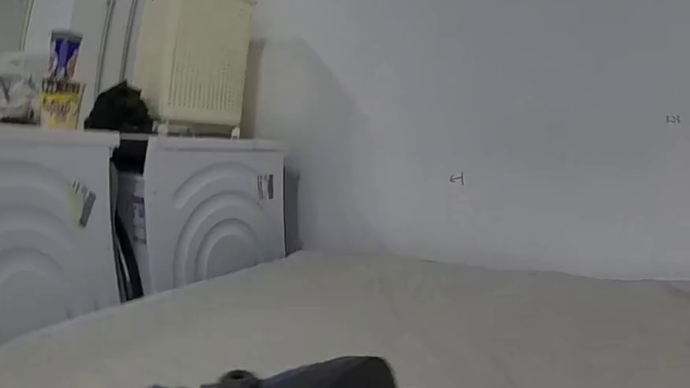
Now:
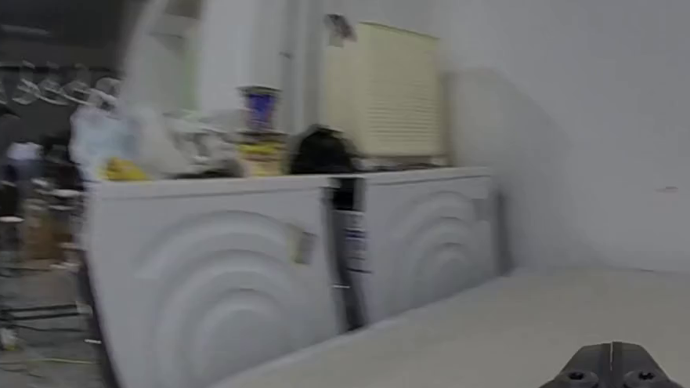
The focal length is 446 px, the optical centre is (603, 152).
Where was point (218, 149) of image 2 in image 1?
[22, 95]
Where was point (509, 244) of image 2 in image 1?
[297, 224]
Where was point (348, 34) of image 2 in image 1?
out of view
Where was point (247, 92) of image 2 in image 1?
[56, 37]
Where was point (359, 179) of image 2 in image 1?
[146, 141]
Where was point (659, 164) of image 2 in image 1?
[450, 155]
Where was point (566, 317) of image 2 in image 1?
[330, 302]
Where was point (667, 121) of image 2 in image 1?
[462, 112]
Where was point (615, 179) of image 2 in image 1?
[406, 167]
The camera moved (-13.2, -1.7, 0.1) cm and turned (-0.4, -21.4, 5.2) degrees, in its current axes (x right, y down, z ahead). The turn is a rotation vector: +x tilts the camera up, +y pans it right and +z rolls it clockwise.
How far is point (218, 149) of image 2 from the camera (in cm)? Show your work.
Same point in image 1: (22, 95)
Lens distortion: too large to triangulate
Depth by eye ≈ 78.3 cm
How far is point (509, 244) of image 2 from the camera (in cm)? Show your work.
Same point in image 1: (297, 224)
Lens distortion: too large to triangulate
Depth by eye ≈ 163.2 cm
